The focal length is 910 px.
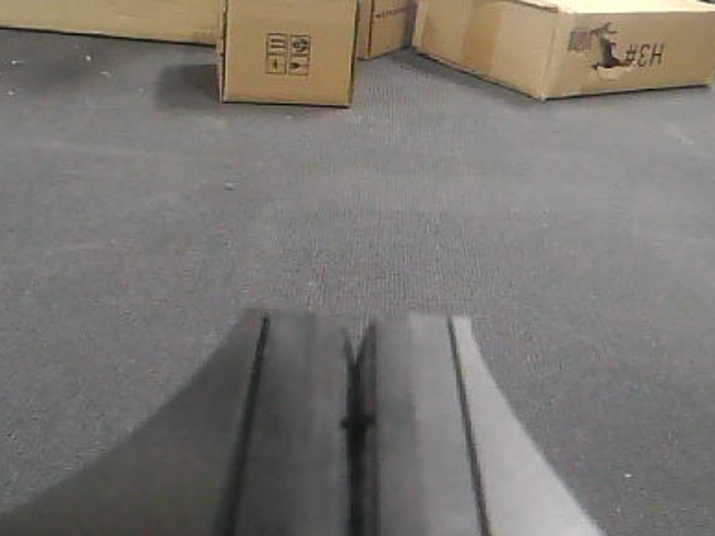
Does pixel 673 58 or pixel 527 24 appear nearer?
pixel 527 24

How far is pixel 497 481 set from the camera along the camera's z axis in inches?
3.40

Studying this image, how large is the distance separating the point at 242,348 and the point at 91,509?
36mm

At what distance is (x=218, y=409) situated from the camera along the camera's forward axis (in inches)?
3.72

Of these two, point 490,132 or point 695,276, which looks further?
point 490,132

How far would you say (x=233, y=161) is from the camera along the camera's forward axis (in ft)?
2.081

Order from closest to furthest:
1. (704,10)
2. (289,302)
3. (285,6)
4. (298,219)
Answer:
(289,302) < (298,219) < (285,6) < (704,10)

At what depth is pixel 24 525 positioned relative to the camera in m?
0.072

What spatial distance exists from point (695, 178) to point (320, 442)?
2.173ft

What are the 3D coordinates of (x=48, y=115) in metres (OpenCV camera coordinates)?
(-0.237, -0.117, 0.691)

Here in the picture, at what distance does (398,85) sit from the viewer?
877 mm

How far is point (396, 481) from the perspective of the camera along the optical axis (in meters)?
0.086

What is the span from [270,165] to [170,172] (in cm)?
7.1

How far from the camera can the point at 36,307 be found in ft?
1.388

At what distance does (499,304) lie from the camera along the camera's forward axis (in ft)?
1.549

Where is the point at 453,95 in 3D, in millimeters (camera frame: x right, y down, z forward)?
(92, -165, 866)

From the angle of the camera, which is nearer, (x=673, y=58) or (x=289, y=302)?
(x=289, y=302)

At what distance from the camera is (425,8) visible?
99.3 cm

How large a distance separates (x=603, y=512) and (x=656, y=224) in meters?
0.307

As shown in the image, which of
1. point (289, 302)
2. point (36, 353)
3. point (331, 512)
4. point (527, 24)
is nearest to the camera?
point (331, 512)

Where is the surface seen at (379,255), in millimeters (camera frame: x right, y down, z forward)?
(12, -7, 512)

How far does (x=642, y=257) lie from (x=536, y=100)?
0.359 meters

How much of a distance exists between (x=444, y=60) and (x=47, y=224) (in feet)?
1.892
